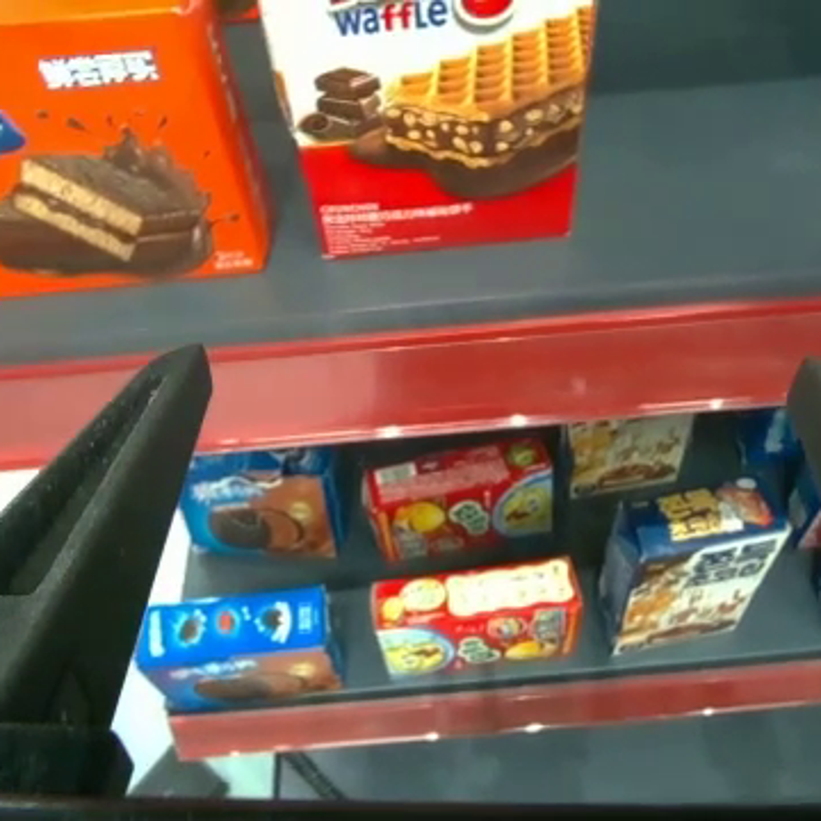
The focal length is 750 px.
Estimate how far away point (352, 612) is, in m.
0.591
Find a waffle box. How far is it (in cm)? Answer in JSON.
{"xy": [432, 87], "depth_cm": 22.1}
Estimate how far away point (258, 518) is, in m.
0.601
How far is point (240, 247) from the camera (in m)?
0.258
